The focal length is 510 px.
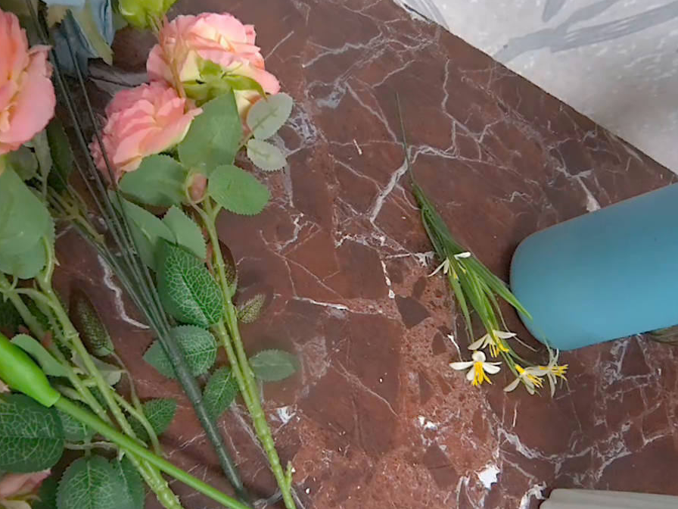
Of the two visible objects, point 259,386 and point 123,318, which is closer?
point 123,318

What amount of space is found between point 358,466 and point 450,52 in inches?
14.29

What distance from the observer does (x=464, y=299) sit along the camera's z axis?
40.8 centimetres

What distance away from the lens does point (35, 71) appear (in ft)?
0.671

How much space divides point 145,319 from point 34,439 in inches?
2.98

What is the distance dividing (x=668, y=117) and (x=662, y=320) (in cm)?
33.2

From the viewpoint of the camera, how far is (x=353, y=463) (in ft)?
1.095

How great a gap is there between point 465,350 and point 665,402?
0.256m

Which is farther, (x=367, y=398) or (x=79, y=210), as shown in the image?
(x=367, y=398)

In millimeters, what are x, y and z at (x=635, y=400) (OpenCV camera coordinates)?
(282, 132, 493)

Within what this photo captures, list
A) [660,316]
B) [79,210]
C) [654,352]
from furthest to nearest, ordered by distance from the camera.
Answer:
[654,352], [660,316], [79,210]

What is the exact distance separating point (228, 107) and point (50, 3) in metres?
0.098

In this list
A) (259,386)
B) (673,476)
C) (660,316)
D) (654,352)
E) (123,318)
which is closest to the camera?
(123,318)

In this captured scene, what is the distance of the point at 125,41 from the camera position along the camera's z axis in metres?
0.339

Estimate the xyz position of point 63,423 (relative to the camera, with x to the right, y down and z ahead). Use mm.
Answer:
(-142, 82, 249)

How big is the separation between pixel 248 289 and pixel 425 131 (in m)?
0.219

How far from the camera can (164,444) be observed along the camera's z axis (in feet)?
0.919

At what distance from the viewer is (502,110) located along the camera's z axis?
514 mm

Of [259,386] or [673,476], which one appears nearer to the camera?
[259,386]

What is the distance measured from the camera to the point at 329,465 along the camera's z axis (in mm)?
325

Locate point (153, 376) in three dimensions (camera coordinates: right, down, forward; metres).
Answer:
(-0.108, 0.067, 0.287)

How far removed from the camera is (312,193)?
0.379m

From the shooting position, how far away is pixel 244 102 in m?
0.336
